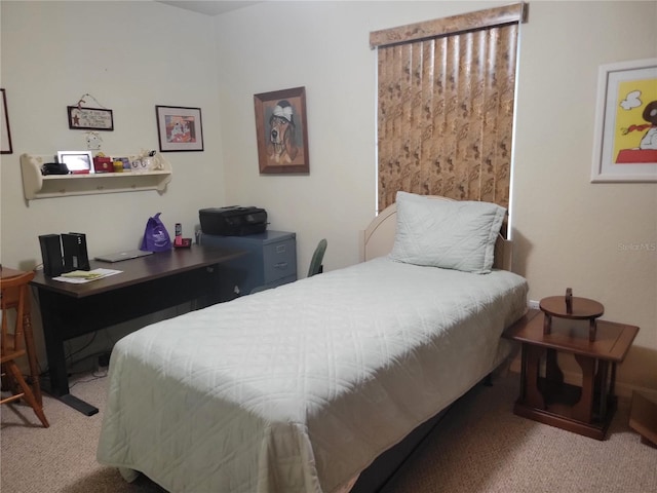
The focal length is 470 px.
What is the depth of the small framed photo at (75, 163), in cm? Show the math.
Edge pixels: (58, 162), (93, 162)
True span ~ 21.8 cm
Apparent span = 93 - 58 = 35 px
Distance = focal length * true span / apparent span = 470 * 21.8 / 35 = 292.7 cm
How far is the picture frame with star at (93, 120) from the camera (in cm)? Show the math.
Edge pixels: (67, 117), (113, 119)
True span ~ 29.9 cm
Apparent span = sqrt((113 - 67)**2 + (119 - 117)**2) = 46 px
Distance = focal length * true span / apparent span = 470 * 29.9 / 46 = 305.5 cm
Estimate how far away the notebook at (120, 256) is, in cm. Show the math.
Edge pixels: (96, 261), (148, 251)
True span ~ 35.0 cm
Apparent span = sqrt((148 - 96)**2 + (261 - 251)**2) = 53 px
Distance = focal length * true span / apparent span = 470 * 35.0 / 53 = 310.4 cm
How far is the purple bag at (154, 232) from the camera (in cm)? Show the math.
Edge pixels: (157, 212), (157, 252)
True span ~ 28.1 cm
Apparent span = 252 - 212 = 40 px
Distance = focal length * true span / apparent span = 470 * 28.1 / 40 = 330.2 cm
